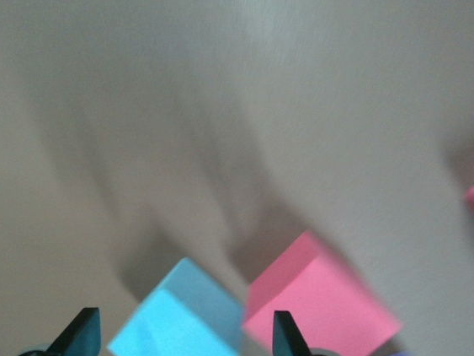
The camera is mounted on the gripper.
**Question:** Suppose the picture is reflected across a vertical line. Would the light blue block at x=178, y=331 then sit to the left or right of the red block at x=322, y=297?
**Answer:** Right

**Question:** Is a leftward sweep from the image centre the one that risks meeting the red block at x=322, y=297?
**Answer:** No

